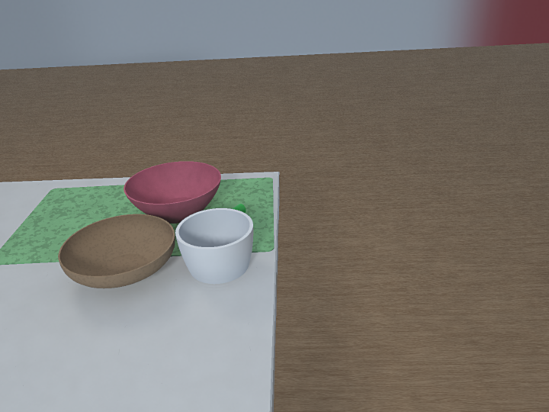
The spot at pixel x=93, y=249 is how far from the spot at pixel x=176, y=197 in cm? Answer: 19.4cm
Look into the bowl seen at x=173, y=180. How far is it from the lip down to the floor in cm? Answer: 5.4cm
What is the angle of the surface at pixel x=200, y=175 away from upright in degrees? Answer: 32°
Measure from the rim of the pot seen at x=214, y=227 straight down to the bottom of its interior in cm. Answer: 6.1cm
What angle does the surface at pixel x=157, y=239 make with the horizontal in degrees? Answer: 38°
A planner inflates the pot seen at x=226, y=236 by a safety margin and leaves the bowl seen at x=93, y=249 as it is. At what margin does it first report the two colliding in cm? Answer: 0.8cm
